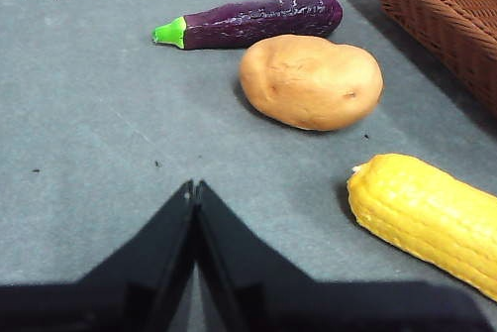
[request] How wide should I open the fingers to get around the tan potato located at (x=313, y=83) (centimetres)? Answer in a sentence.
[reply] A gripper closing on the tan potato located at (x=313, y=83) needs an opening of about 6.1 cm.
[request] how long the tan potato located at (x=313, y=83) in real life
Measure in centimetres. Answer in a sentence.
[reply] Judging from the image, the tan potato located at (x=313, y=83) is about 9.2 cm long.
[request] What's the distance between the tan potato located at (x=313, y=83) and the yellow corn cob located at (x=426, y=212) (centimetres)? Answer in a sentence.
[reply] The real-world distance between the tan potato located at (x=313, y=83) and the yellow corn cob located at (x=426, y=212) is approximately 9.6 cm.
